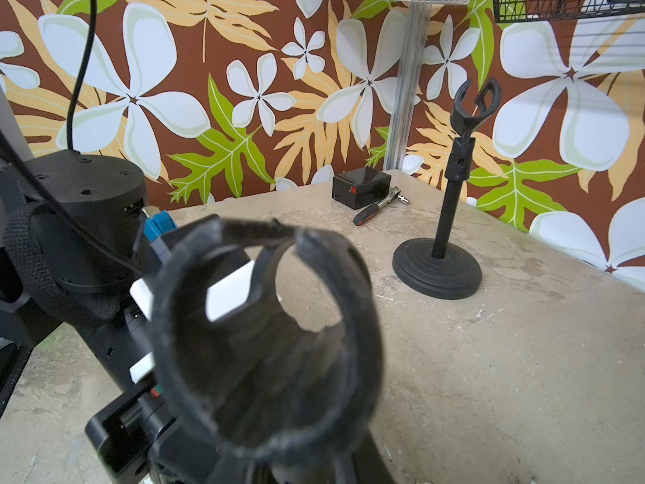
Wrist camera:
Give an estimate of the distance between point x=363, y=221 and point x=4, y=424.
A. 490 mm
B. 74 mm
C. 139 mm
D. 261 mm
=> A. 490 mm
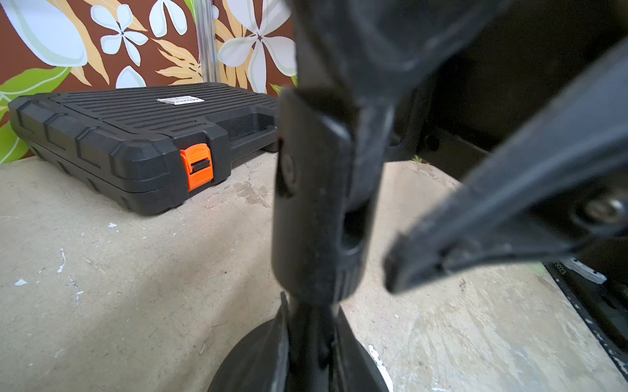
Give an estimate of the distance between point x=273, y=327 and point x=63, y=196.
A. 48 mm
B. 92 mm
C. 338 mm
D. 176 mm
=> C. 338 mm
